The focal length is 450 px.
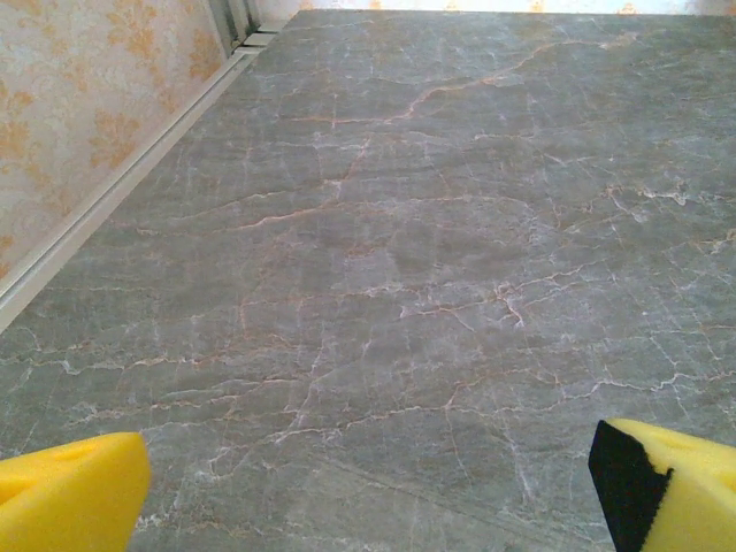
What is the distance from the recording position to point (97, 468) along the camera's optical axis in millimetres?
79

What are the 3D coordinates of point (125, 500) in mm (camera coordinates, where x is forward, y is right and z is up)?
(87, -46, -44)

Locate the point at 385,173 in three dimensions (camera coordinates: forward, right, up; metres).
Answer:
(0.257, 0.013, 0.059)

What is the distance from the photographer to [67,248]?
9.73 inches

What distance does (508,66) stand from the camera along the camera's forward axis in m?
0.319

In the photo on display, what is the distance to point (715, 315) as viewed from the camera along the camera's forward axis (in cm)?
17.8

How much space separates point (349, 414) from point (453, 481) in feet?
0.142

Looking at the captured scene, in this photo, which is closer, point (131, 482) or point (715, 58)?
point (131, 482)

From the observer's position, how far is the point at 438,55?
1.114 feet

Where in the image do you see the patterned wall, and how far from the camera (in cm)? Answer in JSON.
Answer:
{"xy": [81, 127], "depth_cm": 33.3}

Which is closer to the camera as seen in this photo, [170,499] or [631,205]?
[170,499]

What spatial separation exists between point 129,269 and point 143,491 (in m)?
0.161

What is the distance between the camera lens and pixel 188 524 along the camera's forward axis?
15.0 cm

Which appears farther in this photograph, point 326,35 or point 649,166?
point 326,35

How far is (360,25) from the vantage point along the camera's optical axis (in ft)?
1.275

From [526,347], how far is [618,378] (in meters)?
0.034

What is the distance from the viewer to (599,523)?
137 millimetres
